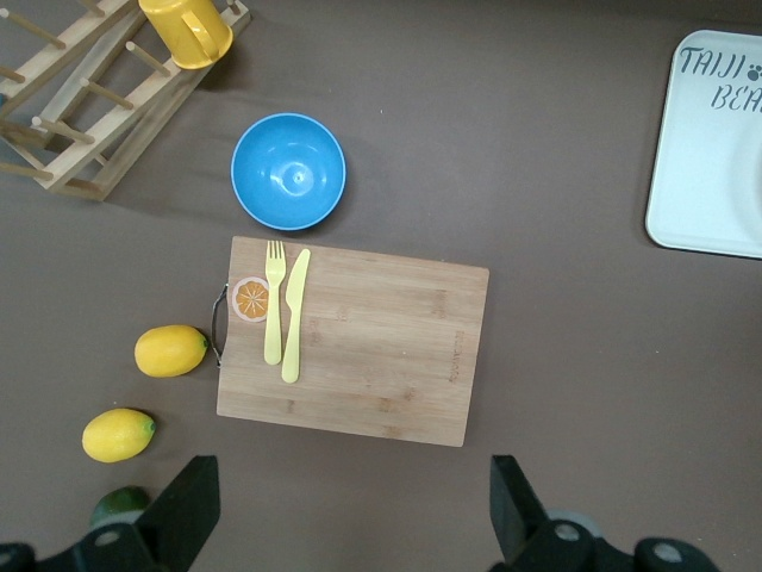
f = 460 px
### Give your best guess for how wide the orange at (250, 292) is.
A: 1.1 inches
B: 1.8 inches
B

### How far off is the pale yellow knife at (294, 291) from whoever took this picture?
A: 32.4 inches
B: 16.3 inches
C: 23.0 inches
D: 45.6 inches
C

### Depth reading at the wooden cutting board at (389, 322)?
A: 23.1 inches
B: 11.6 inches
A

